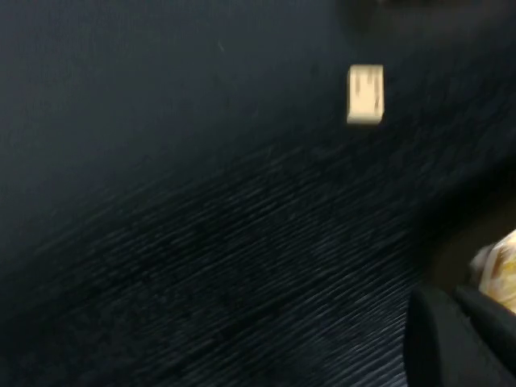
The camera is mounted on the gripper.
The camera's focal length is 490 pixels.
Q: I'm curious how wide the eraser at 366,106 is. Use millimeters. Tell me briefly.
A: Width-wise, the eraser at 366,106 comes in at 25 millimeters.
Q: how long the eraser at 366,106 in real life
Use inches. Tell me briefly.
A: End to end, the eraser at 366,106 spans about 1.7 inches.
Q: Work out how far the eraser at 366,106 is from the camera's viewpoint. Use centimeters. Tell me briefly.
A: In this image, the depth of the eraser at 366,106 is roughly 34.3 centimeters.
